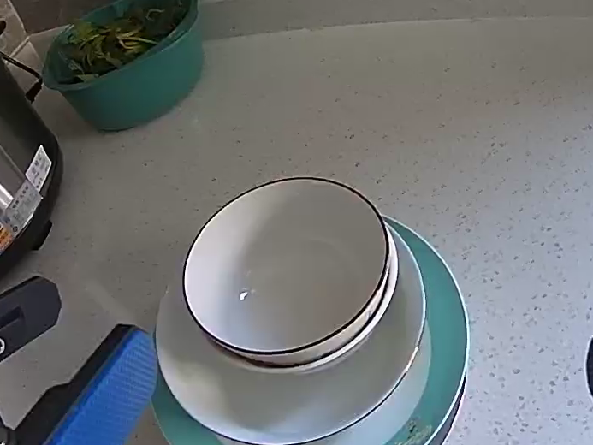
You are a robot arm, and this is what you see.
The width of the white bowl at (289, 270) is 11.1 cm.
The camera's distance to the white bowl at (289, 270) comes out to 28.7 cm.
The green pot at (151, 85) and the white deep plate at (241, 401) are 35.4 cm apart.
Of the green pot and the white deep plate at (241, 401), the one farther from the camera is the green pot.
